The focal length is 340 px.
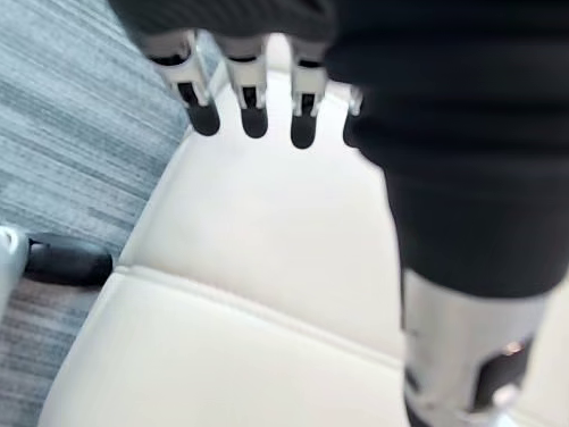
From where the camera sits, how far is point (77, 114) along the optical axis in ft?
1.712

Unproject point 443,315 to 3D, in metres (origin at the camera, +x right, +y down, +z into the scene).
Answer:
(0.031, 0.020, 0.067)

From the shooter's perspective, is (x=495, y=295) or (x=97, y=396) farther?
(x=97, y=396)

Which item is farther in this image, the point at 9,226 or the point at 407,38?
the point at 9,226

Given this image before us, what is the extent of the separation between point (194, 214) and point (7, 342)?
0.441 metres

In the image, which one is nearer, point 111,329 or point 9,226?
point 111,329

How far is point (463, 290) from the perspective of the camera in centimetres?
6.2

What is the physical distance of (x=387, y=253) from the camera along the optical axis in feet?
0.885

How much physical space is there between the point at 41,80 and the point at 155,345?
49.1 cm

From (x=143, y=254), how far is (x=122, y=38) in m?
0.485

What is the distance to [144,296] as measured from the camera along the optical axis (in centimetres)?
21.0

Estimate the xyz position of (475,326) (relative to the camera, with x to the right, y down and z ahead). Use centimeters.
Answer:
(3.7, 2.2, 6.6)

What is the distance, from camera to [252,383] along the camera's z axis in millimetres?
215

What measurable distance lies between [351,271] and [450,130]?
0.215m

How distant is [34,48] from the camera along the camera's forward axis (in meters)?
0.502

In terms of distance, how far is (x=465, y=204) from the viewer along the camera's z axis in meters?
0.052

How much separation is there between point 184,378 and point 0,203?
1.448 feet

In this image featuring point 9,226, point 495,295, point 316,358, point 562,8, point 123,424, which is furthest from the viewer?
point 9,226

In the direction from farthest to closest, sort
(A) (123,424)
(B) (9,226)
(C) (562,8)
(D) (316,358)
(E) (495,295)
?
(B) (9,226), (D) (316,358), (A) (123,424), (E) (495,295), (C) (562,8)

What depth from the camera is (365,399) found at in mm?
253

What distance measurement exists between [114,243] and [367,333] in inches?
16.92

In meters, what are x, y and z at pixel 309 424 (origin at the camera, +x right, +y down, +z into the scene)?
(0.017, 0.139, 0.231)

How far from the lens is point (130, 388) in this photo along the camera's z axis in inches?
7.67
